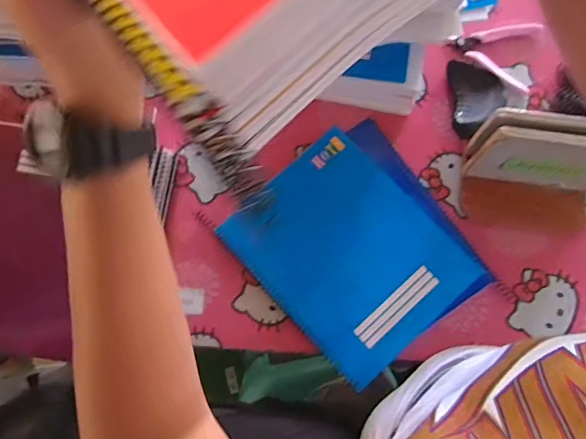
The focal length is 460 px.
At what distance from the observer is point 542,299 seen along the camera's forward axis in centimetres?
53.6

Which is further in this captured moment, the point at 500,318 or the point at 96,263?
the point at 500,318

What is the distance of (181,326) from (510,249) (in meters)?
0.418

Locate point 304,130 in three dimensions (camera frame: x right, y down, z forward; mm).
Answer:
(14, -114, 588)

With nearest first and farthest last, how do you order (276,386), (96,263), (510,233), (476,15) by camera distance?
(96,263) < (476,15) < (510,233) < (276,386)

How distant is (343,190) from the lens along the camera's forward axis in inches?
22.12

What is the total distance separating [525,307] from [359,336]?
19.7cm

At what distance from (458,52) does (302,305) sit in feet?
1.263

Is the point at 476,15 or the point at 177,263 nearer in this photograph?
the point at 476,15

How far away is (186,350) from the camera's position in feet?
1.001

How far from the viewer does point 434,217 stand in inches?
21.42

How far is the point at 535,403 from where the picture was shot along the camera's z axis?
267 mm

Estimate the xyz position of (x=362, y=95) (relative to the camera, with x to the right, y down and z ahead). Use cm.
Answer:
(8.8, -15.8, 58.5)

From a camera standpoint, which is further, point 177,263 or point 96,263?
point 177,263

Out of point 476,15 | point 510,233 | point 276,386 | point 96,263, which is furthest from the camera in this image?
point 276,386

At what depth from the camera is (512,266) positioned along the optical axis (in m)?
0.547

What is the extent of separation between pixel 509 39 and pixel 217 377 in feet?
3.611

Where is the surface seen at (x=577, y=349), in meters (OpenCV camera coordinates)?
(0.172, 0.078, 0.276)

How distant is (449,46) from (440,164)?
0.163 meters

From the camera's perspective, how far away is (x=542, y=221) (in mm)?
559

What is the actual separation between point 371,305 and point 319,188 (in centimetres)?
15.3

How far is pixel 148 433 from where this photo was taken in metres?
0.267

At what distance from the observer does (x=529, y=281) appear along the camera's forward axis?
0.541 meters
